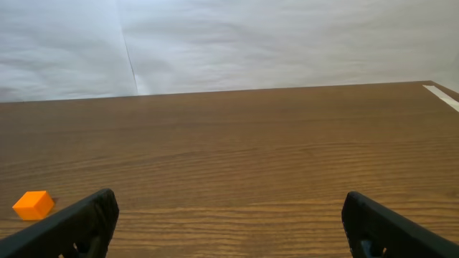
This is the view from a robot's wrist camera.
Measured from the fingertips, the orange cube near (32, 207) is 325 mm away.
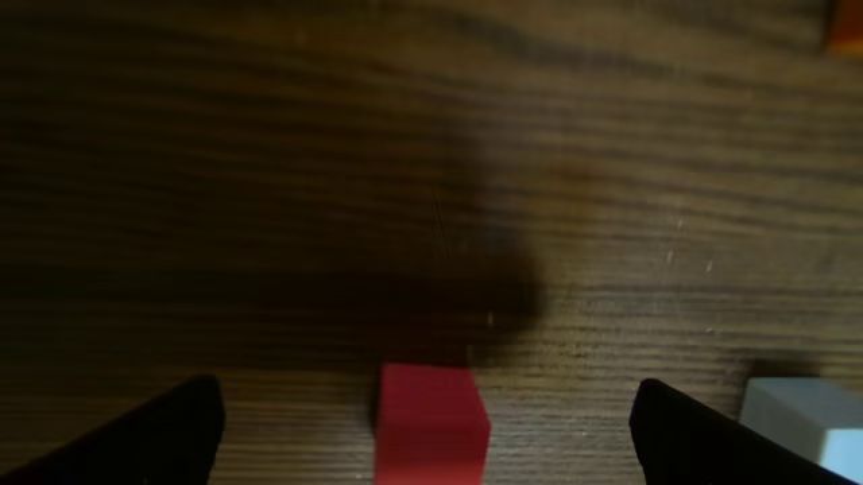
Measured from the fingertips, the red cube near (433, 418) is 12 mm away.
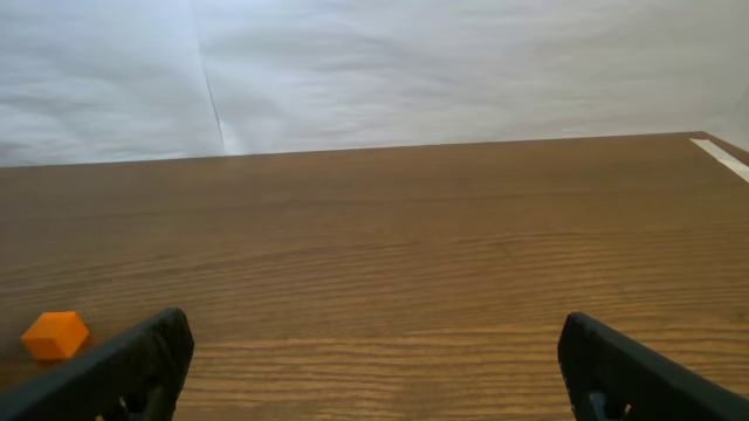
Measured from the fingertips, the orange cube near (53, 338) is 326 mm away.
